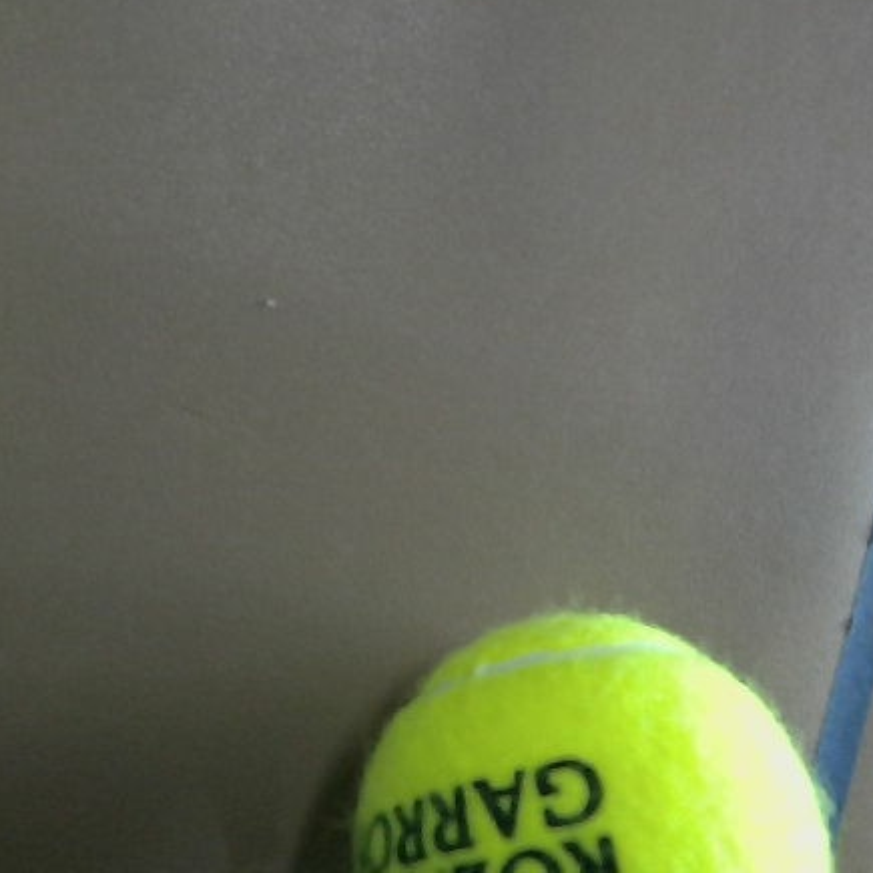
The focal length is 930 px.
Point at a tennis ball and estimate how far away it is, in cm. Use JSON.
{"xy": [574, 743], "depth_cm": 11.9}
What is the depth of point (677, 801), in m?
0.114
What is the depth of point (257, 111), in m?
0.163
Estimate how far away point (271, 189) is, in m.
0.164
